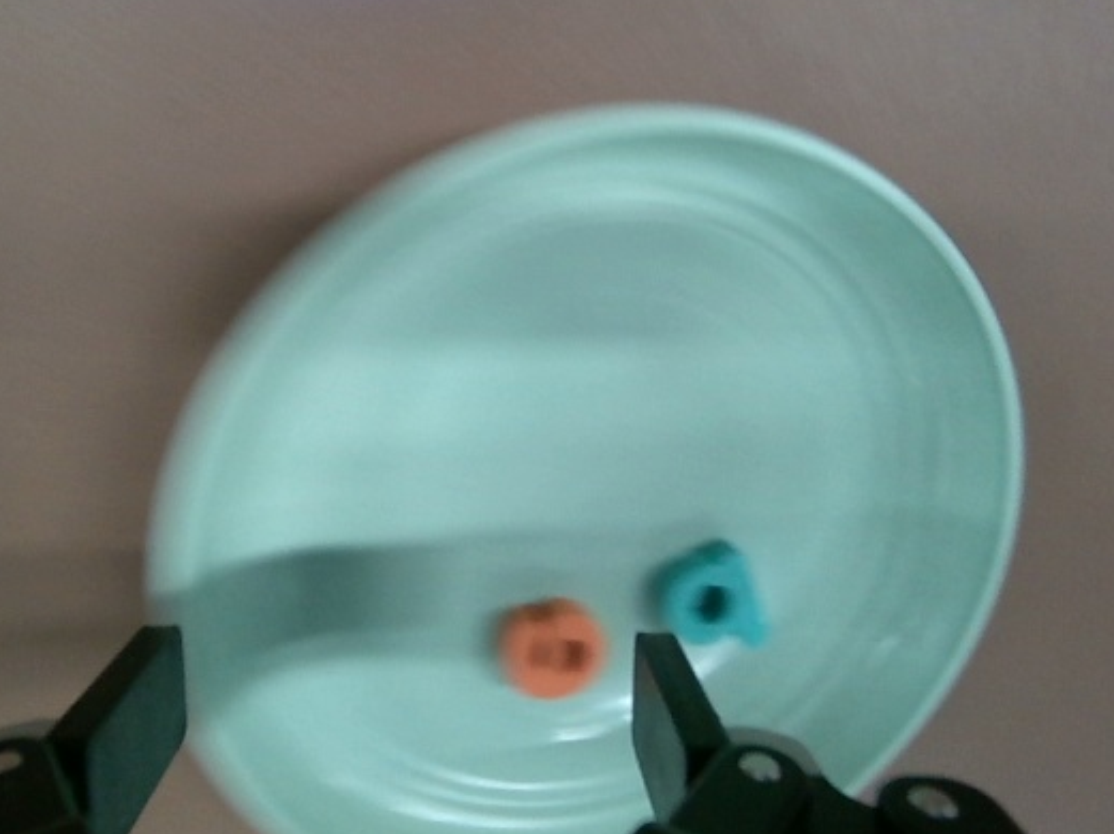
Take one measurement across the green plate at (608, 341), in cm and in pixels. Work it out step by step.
Actual size ~ 19.3 cm
Edge pixels: (157, 606), (1010, 365)
Apparent size = sqrt((1010 - 157)**2 + (606 - 365)**2) = 886 px
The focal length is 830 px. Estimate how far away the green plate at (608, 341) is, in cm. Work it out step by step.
Distance from the camera = focal length * actual size / apparent size = 830 * 19.3 / 886 = 18.1 cm
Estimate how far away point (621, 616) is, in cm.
21.3
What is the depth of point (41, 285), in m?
0.169
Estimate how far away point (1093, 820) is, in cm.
27.6
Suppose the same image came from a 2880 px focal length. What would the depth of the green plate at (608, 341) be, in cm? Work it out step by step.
Distance from the camera = focal length * actual size / apparent size = 2880 * 19.3 / 886 = 62.7 cm
